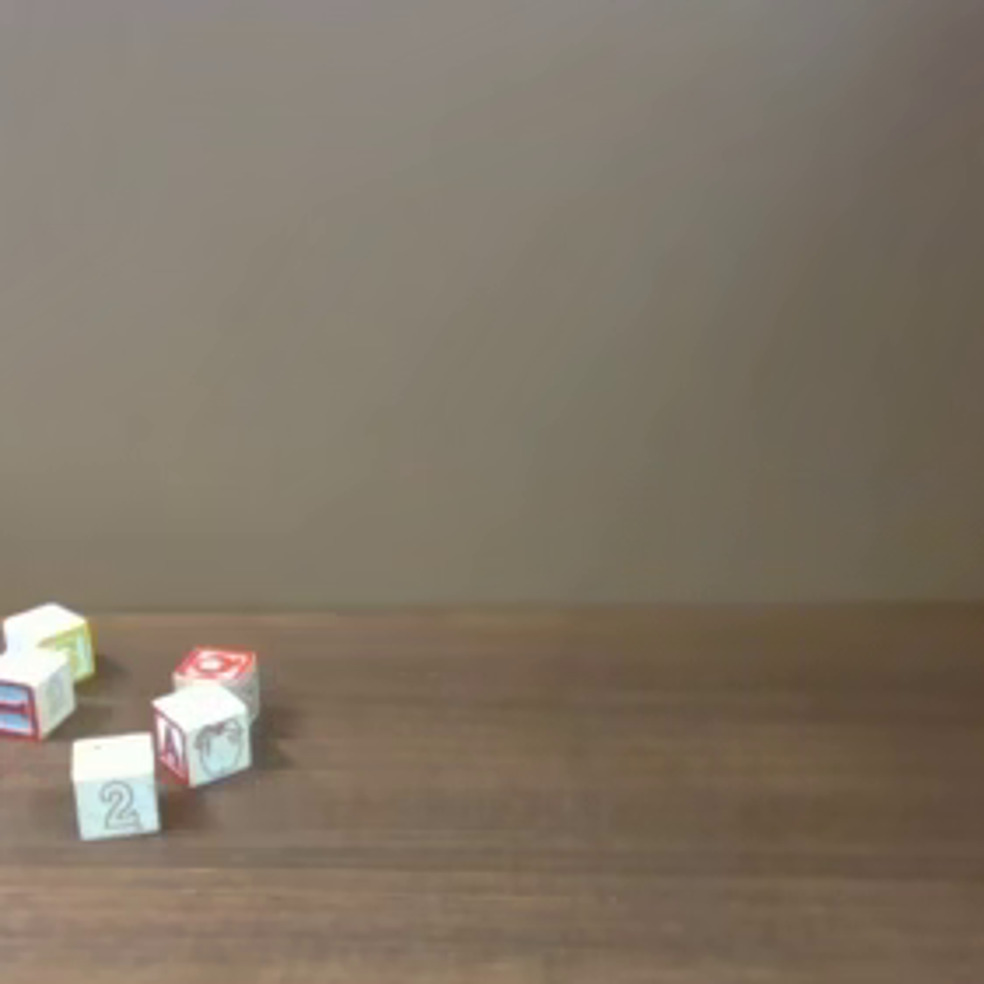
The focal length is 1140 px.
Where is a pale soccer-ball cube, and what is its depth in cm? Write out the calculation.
Pixel: (117, 768)
Edge pixels: (109, 735), (118, 833)
Apparent span = √((118 − 109)² + (833 − 735)²) = 98 px
Real span ≈ 3.8 cm
Distance from the camera = focal length × real span ÷ apparent span = 1140 × 3.8 ÷ 98 = 44.2 cm
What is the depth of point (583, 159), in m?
0.543
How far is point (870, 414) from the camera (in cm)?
60.1
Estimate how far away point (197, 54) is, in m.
0.519
